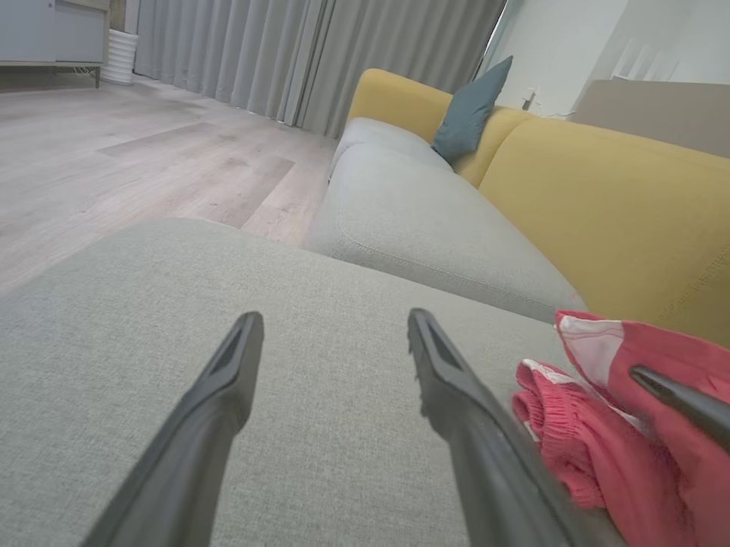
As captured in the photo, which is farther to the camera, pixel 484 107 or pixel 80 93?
pixel 80 93

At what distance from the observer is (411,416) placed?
27.0 cm

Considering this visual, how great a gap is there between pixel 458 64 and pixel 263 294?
3689mm

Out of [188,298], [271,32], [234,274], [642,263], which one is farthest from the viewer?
[271,32]

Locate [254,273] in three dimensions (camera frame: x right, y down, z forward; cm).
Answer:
(-11.4, 0.0, 37.7)

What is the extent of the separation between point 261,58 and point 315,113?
0.643 m

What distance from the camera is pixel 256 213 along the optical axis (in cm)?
144.7

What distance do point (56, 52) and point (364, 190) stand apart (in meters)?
2.259

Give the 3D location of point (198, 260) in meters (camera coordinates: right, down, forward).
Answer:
(-0.172, -0.014, 0.371)

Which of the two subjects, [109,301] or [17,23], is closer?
[109,301]

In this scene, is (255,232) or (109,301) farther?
(255,232)

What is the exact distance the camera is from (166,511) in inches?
1.95

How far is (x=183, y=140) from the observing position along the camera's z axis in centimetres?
199.2

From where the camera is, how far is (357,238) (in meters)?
0.671

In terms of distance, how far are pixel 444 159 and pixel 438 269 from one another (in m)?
1.471

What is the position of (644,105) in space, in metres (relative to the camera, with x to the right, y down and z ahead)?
(0.958, -0.579, 1.346)

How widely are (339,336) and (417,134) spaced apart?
264.9 cm

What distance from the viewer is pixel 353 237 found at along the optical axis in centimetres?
67.4

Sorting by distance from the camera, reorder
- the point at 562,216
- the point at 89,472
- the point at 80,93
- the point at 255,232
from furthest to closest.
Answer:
1. the point at 80,93
2. the point at 255,232
3. the point at 562,216
4. the point at 89,472

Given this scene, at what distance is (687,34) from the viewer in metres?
1.582

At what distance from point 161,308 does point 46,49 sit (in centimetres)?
251.8

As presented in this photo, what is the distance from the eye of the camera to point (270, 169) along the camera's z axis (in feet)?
6.661

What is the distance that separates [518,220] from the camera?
1.228 meters
